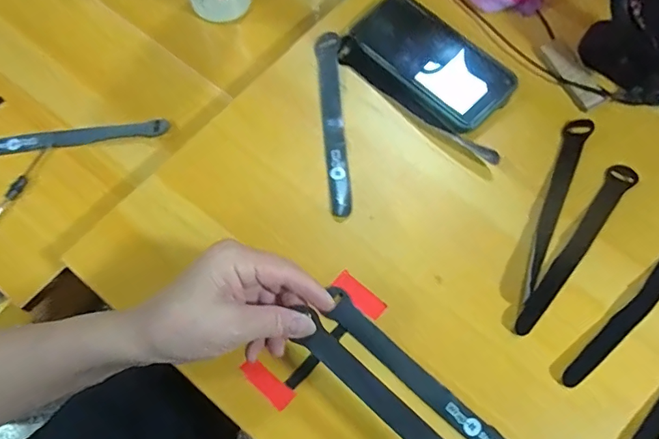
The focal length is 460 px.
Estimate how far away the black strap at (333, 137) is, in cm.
43.3
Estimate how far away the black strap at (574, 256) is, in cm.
39.6
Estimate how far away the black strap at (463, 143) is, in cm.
43.6
